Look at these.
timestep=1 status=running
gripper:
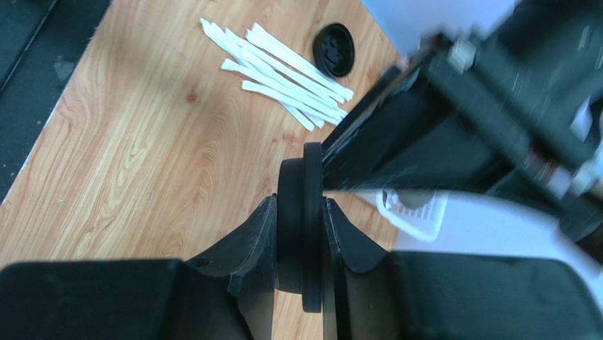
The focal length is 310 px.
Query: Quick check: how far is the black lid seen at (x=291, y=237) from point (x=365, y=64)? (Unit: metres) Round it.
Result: 0.56 metres
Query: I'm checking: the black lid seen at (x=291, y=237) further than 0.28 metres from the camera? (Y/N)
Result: N
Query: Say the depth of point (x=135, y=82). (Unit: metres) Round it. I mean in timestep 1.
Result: 0.34 metres
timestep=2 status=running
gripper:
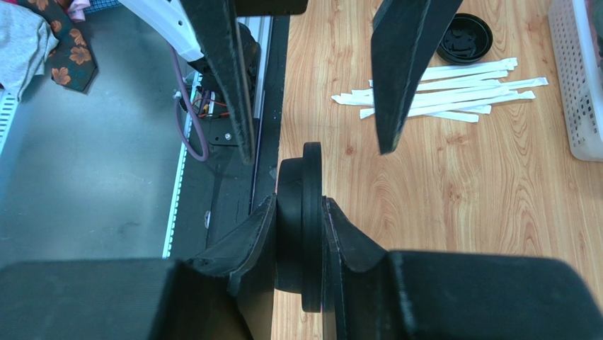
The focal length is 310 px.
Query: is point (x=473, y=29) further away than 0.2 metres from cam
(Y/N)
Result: Y
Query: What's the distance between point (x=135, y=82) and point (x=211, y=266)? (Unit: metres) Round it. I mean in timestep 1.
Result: 0.33 metres
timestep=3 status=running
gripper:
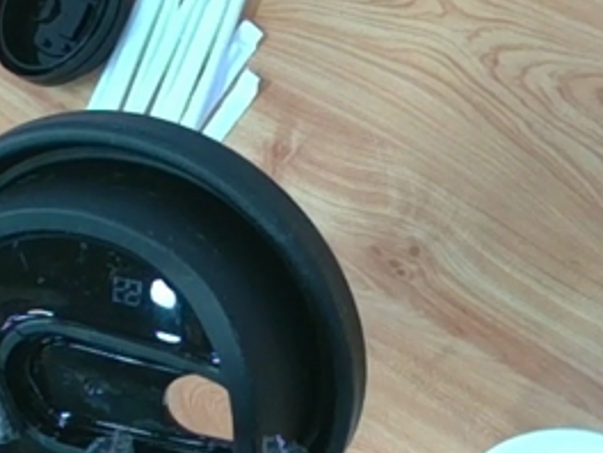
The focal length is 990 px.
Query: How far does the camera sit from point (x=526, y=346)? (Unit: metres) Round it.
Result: 0.43 metres
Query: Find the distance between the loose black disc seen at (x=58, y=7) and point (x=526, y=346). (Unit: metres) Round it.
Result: 0.34 metres
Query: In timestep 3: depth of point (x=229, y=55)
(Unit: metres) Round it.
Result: 0.53 metres
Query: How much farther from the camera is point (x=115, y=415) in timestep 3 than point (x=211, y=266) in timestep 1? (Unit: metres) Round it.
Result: 0.10 metres
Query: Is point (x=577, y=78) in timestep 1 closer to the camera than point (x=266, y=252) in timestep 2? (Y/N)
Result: N
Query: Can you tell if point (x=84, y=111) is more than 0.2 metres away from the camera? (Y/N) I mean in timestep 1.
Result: Y
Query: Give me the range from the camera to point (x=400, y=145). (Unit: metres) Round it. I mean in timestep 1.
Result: 0.15 metres
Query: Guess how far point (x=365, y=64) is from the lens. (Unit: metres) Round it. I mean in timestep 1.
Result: 0.62 metres
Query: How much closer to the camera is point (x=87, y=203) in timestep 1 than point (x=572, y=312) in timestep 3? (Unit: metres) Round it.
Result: 0.11 metres
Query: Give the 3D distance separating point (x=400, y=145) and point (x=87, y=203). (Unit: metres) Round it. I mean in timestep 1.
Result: 0.32 metres
